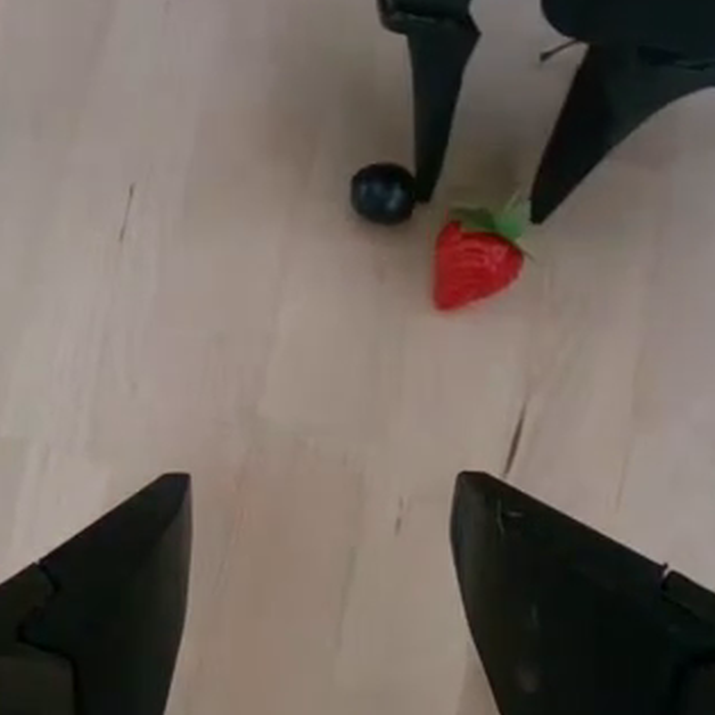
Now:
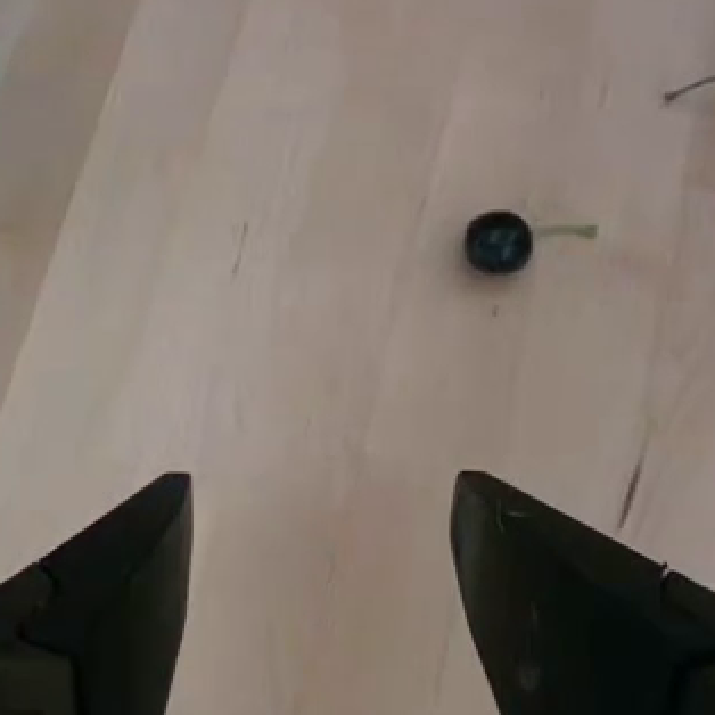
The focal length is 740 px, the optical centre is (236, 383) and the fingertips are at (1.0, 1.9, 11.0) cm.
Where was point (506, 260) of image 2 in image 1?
[391, 212]
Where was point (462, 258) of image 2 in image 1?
[349, 212]
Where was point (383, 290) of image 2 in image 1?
[272, 247]
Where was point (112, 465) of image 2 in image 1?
[4, 443]
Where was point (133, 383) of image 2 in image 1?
[21, 357]
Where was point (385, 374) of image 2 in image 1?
[278, 333]
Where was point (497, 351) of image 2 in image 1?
[386, 305]
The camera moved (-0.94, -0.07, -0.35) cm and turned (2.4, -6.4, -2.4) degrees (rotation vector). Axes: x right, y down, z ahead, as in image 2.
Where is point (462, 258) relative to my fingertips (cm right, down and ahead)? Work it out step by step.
In image 1: (349, 212)
Lens distortion: small
Without the rotation = (349, 212) rotated by (-2.4, 6.4, 2.4) degrees = (441, 247)
Disparity in x = 441 − 462 = -21 px
Pixels from centre = 441 − 236 = 205 px
Depth = (focal length × move right − pixels from centre × move ahead) ÷ disparity = (740 × (-0.94) − 205 × (-0.35)) ÷ (-21) = (-695.6 − (-71.75)) ÷ (-21) = -623.85 ÷ (-21) = 29.7 cm
Right of the camera = (x − centre x) × depth ÷ focal length = (462 − 236) × 29.7 ÷ 740 = 9.1 cm
Down from the camera = (y − centre y) × depth ÷ focal length = (258 − 383) × 29.7 ÷ 740 = -5.0 cm
From the fingertips = (right, down, depth) − fingertips = (9.1, -5.0, 29.7) − (1.0, 1.9, 11.0) = (8.1, -6.9, 18.7) cm
If I closed now, would that point be between the fingertips? no
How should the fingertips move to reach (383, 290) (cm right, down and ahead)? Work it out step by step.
In image 1: (272, 247)
Lens distortion: small
Without the rotation = (272, 247) rotated by (-2.4, 6.4, 2.4) degrees = (360, 281)
Disparity in x = 360 − 383 = -23 px
Pixels from centre = 360 − 236 = 124 px
Depth = (focal length × move right − pixels from centre × move ahead) ÷ disparity = (740 × (-0.94) − 124 × (-0.35)) ÷ (-23) = (-695.6 − (-43.4)) ÷ (-23) = -652.2 ÷ (-23) = 28.4 cm
Right of the camera = (x − centre x) × depth ÷ focal length = (383 − 236) × 28.4 ÷ 740 = 5.6 cm
Down from the camera = (y − centre y) × depth ÷ focal length = (290 − 383) × 28.4 ÷ 740 = -3.6 cm
From the fingertips = (right, down, depth) − fingertips = (5.6, -3.6, 28.4) − (1.0, 1.9, 11.0) = (4.6, -5.5, 17.4) cm
If I closed now, would that point be between the fingertips? no
